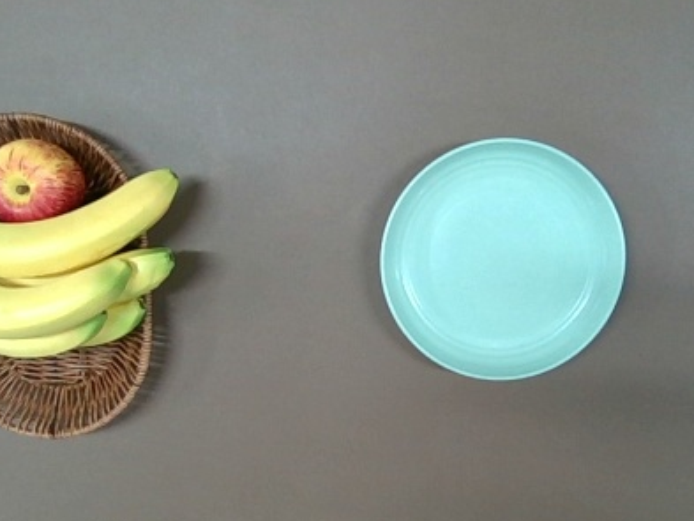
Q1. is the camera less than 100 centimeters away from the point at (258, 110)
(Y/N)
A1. Y

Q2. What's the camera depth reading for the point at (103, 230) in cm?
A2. I'd say 53.3 centimeters.

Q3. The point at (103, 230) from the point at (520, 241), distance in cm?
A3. Roughly 33.4 centimeters in a straight line.

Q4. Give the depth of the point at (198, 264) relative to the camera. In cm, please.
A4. That's 60.8 centimeters.

